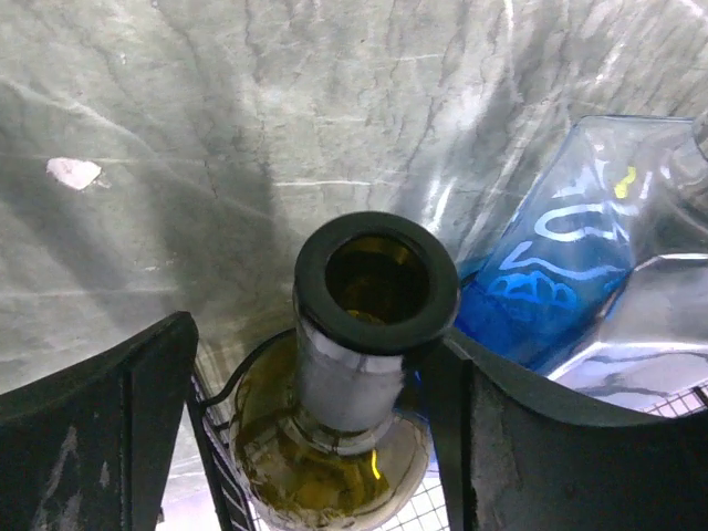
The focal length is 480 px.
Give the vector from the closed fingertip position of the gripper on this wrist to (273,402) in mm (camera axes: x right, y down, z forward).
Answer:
(-11, 27, 8)

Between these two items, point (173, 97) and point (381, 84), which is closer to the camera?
point (173, 97)

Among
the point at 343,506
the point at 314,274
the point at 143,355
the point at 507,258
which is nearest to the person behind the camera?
the point at 314,274

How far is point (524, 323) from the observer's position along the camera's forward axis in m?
0.166

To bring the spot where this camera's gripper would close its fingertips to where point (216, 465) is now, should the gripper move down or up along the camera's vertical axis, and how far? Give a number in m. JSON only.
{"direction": "down", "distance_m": 0.050}

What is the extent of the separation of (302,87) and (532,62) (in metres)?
0.066

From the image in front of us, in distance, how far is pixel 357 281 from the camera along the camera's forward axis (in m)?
0.100

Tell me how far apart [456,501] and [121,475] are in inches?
2.83

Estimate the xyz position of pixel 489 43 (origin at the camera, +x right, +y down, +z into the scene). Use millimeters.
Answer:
(33, -55, 119)

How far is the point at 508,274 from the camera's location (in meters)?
0.180

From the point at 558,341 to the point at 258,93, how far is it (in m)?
0.108

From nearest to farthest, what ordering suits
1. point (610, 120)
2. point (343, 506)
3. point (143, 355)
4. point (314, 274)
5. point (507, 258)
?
point (314, 274)
point (143, 355)
point (610, 120)
point (343, 506)
point (507, 258)

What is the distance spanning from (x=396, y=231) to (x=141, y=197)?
0.215 ft

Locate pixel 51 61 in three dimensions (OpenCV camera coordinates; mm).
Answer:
(-53, -36, 80)

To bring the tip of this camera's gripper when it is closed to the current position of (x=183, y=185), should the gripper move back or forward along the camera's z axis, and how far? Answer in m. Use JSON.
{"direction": "back", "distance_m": 0.032}

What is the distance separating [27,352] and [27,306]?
2.8cm

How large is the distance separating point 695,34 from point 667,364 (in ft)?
0.328

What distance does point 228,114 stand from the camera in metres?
0.105

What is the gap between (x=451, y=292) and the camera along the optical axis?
8.6 cm

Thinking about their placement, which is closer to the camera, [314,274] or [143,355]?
[314,274]

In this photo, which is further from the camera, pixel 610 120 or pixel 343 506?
pixel 343 506

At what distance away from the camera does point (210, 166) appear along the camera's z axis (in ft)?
0.379

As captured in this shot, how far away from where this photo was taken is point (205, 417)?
169 millimetres

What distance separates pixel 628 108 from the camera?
0.561 feet

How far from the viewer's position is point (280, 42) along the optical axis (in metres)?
0.096

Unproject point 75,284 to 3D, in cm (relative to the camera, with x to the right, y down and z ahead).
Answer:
(-7.9, 0.5, 13.1)

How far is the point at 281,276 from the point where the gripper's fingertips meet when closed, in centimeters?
2.9
